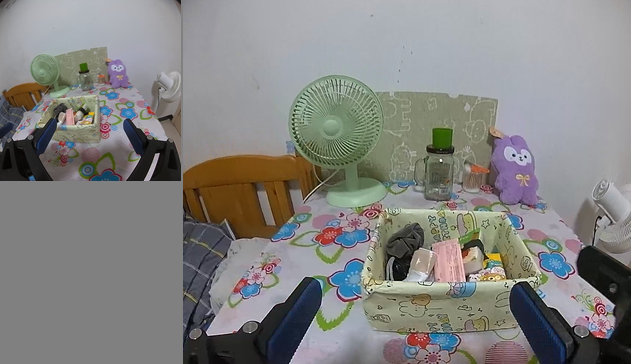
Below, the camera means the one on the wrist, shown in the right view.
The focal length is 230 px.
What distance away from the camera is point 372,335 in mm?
231

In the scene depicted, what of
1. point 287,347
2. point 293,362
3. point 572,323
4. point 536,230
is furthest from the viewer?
point 536,230

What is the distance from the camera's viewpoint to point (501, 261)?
285 millimetres

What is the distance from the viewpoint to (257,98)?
63.4 centimetres

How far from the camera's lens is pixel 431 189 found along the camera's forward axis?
0.581m

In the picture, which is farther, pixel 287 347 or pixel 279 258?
pixel 279 258

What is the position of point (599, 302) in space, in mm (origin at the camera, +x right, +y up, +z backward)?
(325, -187, -235)

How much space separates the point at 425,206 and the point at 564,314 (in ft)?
1.315

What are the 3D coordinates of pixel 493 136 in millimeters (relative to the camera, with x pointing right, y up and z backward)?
(262, 145, -654)

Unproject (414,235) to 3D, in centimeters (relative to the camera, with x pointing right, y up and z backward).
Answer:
(0.9, -7.1, -29.7)

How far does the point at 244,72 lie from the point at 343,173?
558 mm

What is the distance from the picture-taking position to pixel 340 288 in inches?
12.08

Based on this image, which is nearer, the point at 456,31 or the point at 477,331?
the point at 477,331

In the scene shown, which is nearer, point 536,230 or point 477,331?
point 477,331

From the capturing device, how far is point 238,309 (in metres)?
0.239

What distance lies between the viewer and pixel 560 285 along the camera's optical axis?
291 mm

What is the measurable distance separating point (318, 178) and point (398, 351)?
0.588m

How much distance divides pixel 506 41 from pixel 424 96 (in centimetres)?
32.7

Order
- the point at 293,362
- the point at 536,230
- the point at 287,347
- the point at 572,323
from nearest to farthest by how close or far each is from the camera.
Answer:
the point at 287,347 < the point at 293,362 < the point at 572,323 < the point at 536,230

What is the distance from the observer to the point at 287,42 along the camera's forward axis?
1.872ft

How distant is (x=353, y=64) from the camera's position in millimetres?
608

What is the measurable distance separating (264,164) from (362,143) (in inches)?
17.67

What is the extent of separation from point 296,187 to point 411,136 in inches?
17.12
